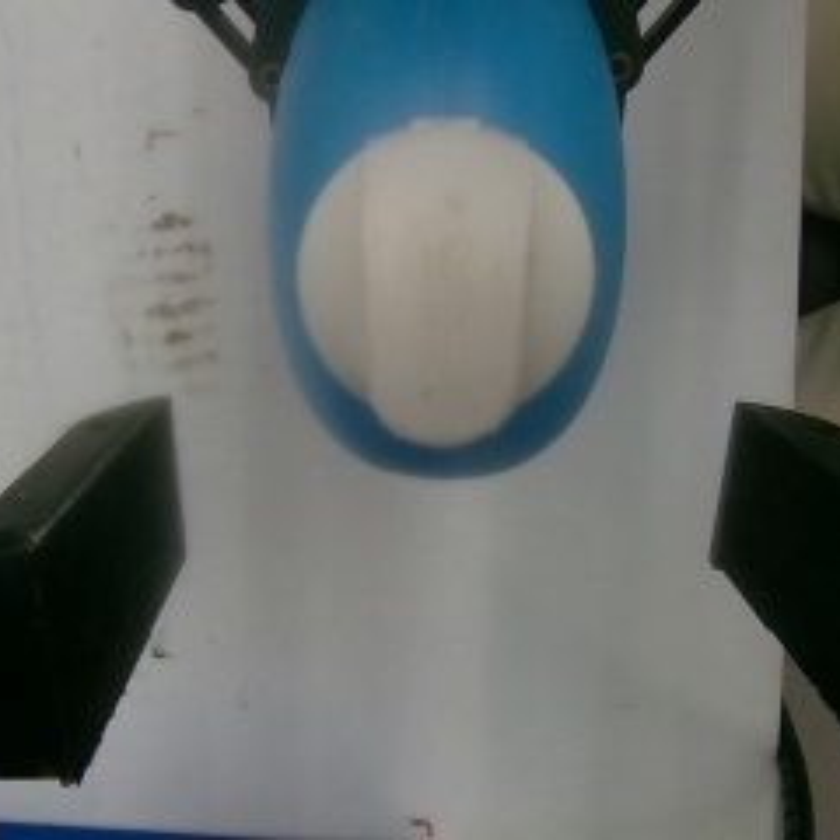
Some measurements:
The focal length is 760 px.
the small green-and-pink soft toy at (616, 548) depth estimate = Can't see any small green-and-pink soft toy.
